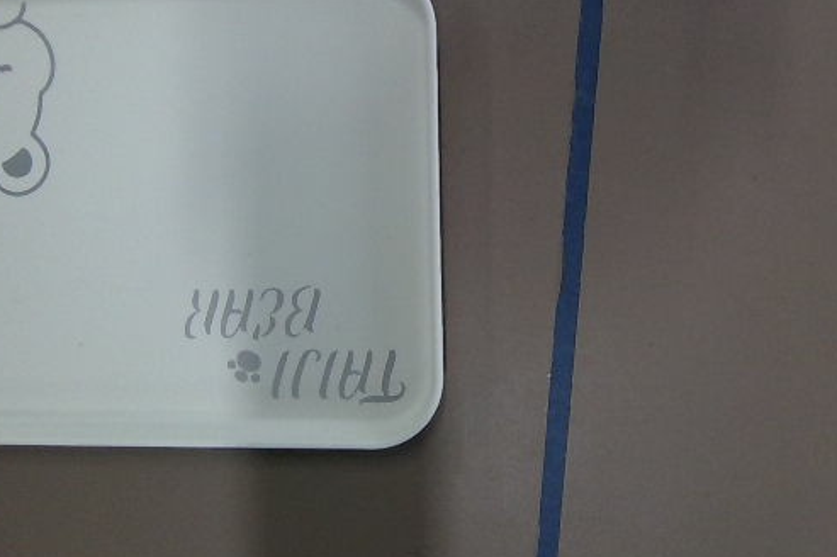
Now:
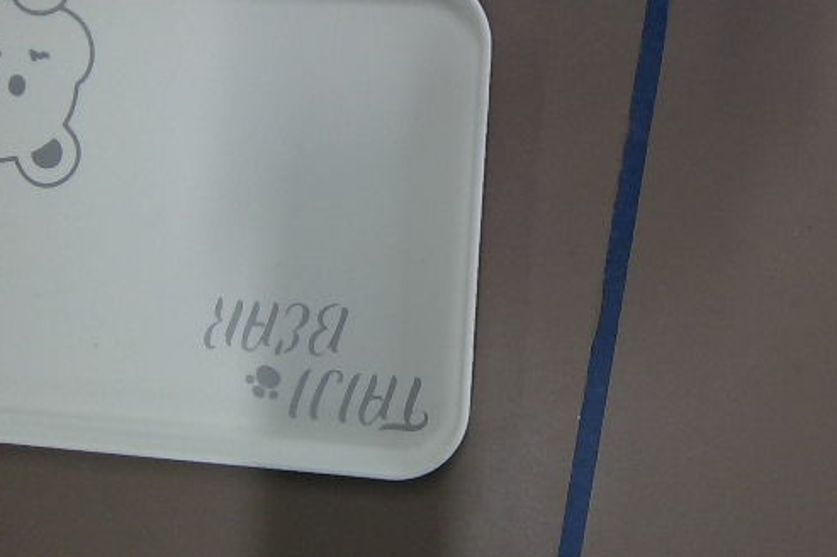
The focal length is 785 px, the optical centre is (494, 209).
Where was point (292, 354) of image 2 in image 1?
[270, 337]
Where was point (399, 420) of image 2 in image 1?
[378, 392]
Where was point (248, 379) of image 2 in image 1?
[230, 365]
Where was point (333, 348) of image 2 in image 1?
[309, 329]
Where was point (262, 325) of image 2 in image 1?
[238, 312]
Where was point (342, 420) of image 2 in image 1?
[323, 396]
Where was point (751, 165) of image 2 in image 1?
[695, 121]
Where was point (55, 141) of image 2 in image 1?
[24, 150]
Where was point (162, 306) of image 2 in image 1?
[140, 301]
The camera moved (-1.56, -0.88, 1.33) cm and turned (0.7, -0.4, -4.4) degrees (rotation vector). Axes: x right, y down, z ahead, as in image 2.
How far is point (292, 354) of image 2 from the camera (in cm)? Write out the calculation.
Same point in image 1: (270, 337)
Lens distortion: small
Without the rotation = (270, 337) rotated by (-0.7, 0.4, 4.4) degrees = (266, 329)
Parallax in x = 266 - 292 = -26 px
Pixels from centre = 266 - 494 = -228 px
Depth = (focal length × move right - pixels from centre × move ahead) / parallax = (785 × (-1.56) - (-228) × 1.33) / (-26) = (-1224.6 - (-303.24)) / (-26) = -921.36 / (-26) = 35.4 cm
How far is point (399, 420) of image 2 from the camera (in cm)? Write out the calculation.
Same point in image 1: (378, 392)
Lens distortion: small
Without the rotation = (378, 392) rotated by (-0.7, 0.4, 4.4) degrees = (369, 393)
Parallax in x = 369 - 399 = -30 px
Pixels from centre = 369 - 494 = -125 px
Depth = (focal length × move right - pixels from centre × move ahead) / parallax = (785 × (-1.56) - (-125) × 1.33) / (-30) = (-1224.6 - (-166.25)) / (-30) = -1058.35 / (-30) = 35.3 cm
